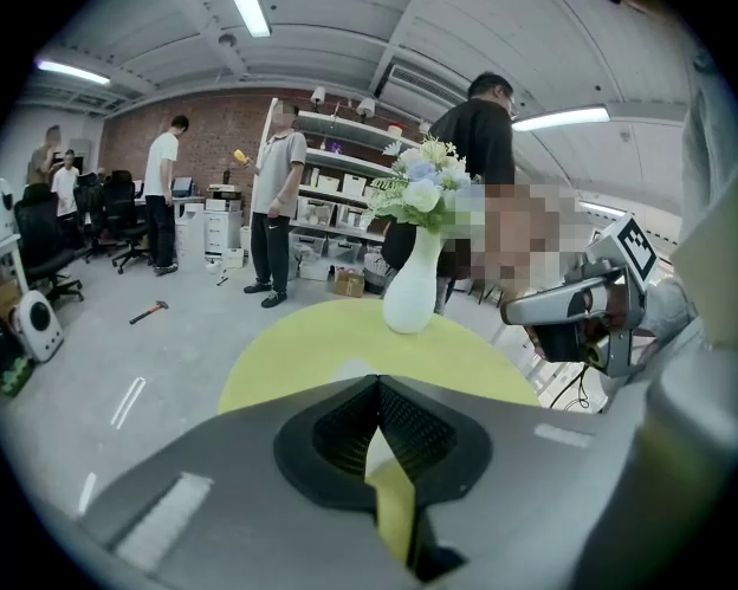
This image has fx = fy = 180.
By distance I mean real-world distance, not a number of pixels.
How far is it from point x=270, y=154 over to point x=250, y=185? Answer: ~131.7 cm
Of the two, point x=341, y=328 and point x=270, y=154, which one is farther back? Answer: Point x=270, y=154
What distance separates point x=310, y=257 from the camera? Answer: ~211.1 cm
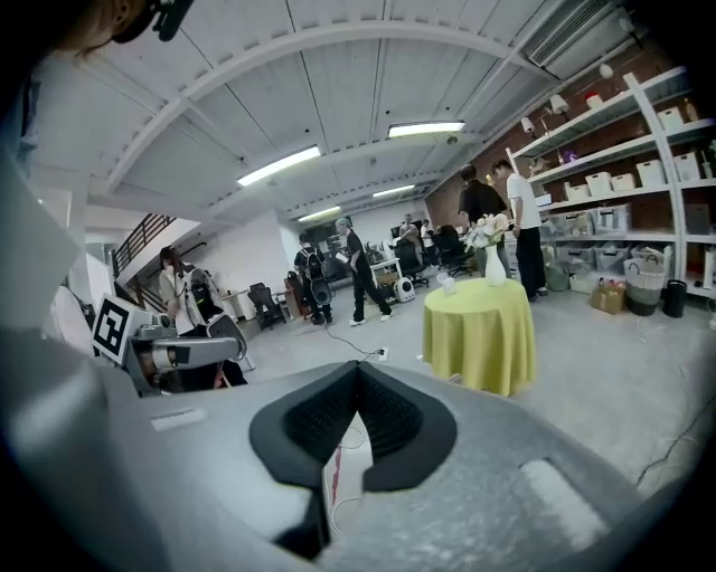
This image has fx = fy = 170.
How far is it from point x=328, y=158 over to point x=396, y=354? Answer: ~315.7 cm
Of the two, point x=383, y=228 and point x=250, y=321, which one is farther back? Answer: Point x=383, y=228
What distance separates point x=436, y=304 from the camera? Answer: ~77.0 cm
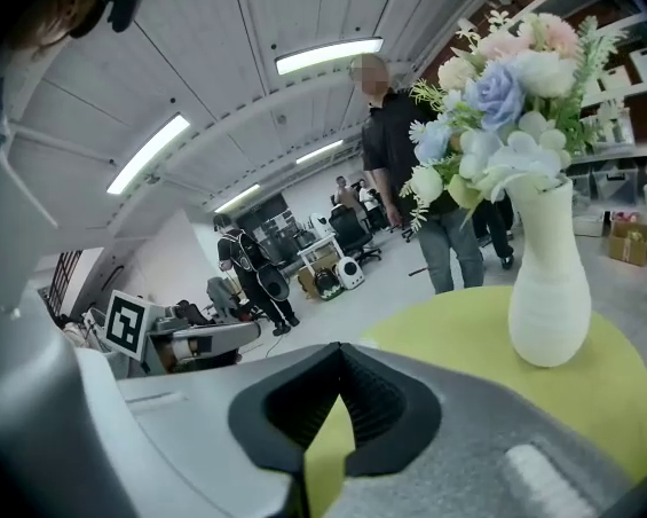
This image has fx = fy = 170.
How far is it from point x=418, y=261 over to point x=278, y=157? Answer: ~377.3 cm
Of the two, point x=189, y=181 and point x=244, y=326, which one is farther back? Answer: Point x=189, y=181
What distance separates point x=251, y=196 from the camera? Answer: ~437.6 cm
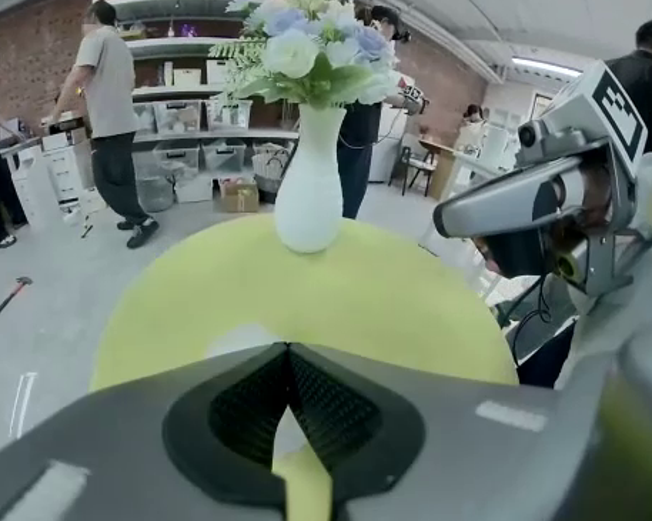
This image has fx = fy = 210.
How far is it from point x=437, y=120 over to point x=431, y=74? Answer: ~81.4 cm
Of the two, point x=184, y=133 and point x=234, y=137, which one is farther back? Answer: Point x=234, y=137
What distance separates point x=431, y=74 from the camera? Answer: ~287.1 cm
